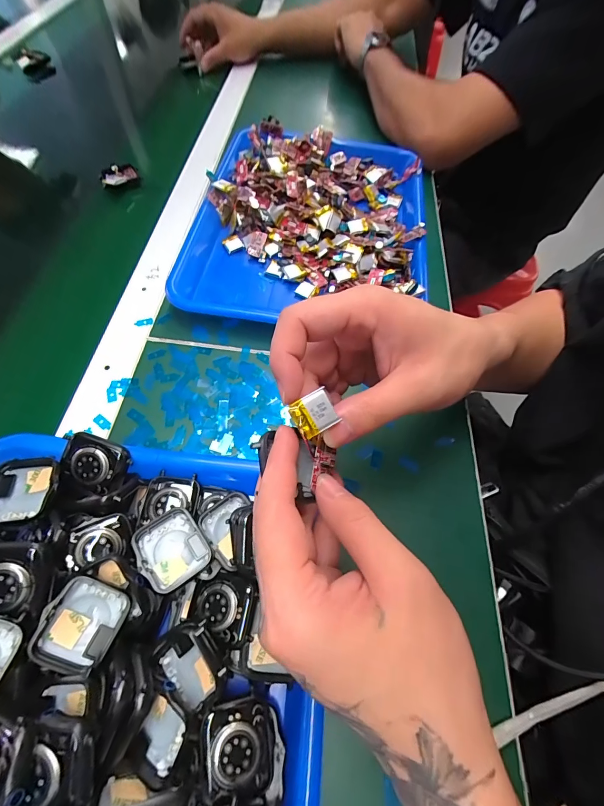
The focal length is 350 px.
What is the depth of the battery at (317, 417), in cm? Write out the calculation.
Endpoints: (294, 425), (333, 404)
Real size ~ 2.2 cm
Size in the image = sqrt((333 - 294)**2 + (425 - 404)**2) = 44 px
Depth = focal length * real size / size in the image = 350 * 2.2 / 44 = 17.5 cm
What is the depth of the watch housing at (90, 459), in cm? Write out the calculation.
Endpoints: (62, 454), (125, 475)
Real size ~ 4.5 cm
Size in the image = sqrt((125 - 62)**2 + (475 - 454)**2) = 66 px
Depth = focal length * real size / size in the image = 350 * 4.5 / 66 = 23.9 cm
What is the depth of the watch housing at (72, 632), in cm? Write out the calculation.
Endpoints: (100, 581), (55, 672)
Real size ~ 5.5 cm
Size in the image = sqrt((100 - 55)**2 + (672 - 581)**2) = 102 px
Depth = focal length * real size / size in the image = 350 * 5.5 / 102 = 18.9 cm
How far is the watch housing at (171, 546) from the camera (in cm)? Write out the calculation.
Endpoints: (138, 571), (201, 532)
Real size ~ 4.5 cm
Size in the image = sqrt((201 - 138)**2 + (571 - 532)**2) = 74 px
Depth = focal length * real size / size in the image = 350 * 4.5 / 74 = 21.3 cm
